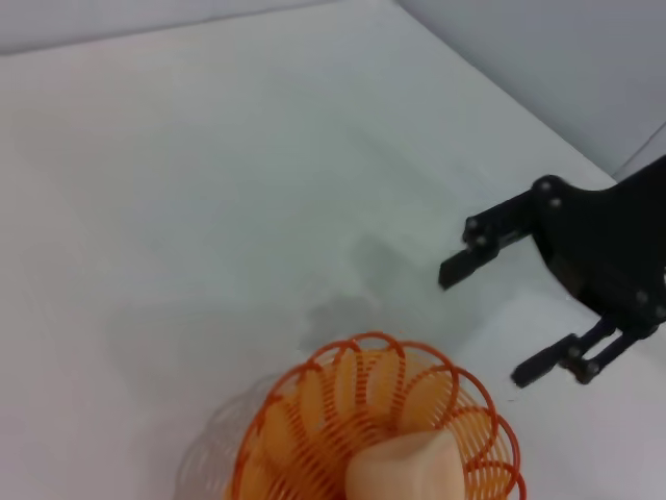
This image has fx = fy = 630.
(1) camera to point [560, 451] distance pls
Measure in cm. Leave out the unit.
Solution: 44.9
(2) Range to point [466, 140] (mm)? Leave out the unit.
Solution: 712
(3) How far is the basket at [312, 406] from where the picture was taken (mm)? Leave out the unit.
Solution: 323
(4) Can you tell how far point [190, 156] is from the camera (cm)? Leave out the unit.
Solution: 46.8
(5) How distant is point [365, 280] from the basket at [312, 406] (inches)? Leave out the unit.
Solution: 6.4
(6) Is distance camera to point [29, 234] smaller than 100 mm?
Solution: no
